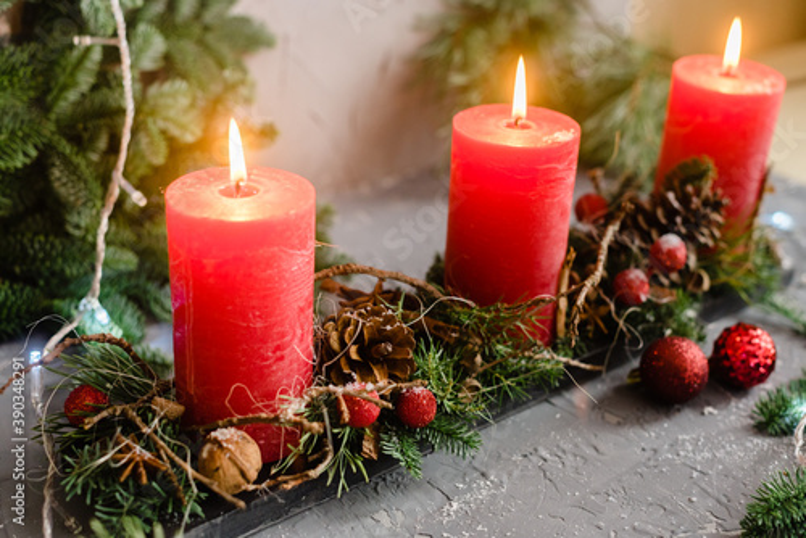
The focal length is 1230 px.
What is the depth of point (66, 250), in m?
0.68
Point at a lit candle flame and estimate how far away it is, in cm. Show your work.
Location: (236, 158)
Opposite edges: (232, 120), (239, 190)
Size in pixels = √((239 - 232)² + (190 - 120)²) = 70 px
Actual size ≈ 3.1 cm
Distance = focal length × actual size / size in pixels = 1230 × 3.1 / 70 = 54.5 cm
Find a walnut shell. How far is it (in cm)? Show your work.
Location: (229, 459)
Opposite edges: (208, 435), (252, 482)
Size in pixels = √((252 - 208)² + (482 - 435)²) = 64 px
Actual size ≈ 2.7 cm
Distance = focal length × actual size / size in pixels = 1230 × 2.7 / 64 = 51.9 cm
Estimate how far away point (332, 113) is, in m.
0.88
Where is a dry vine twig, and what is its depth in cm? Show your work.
Location: (595, 273)
Opposite edges: (571, 345), (624, 205)
Size in pixels = √((624 - 571)² + (345 - 205)²) = 150 px
Actual size ≈ 7.4 cm
Distance = focal length × actual size / size in pixels = 1230 × 7.4 / 150 = 60.7 cm
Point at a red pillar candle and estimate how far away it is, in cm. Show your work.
Location: (240, 293)
Opposite edges: (224, 168), (266, 461)
Size in pixels = √((266 - 224)² + (461 - 168)²) = 296 px
Actual size ≈ 12.7 cm
Distance = focal length × actual size / size in pixels = 1230 × 12.7 / 296 = 52.8 cm
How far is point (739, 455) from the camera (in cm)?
61.7
